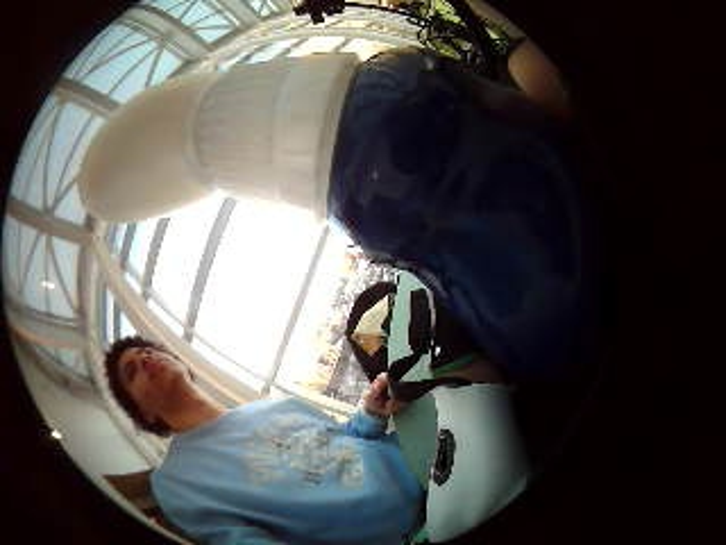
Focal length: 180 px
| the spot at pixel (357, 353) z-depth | 32.3 in |
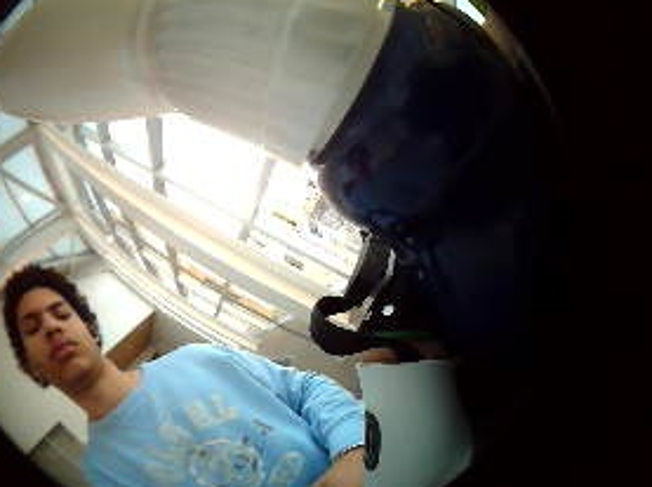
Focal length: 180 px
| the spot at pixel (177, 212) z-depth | 47.8 in |
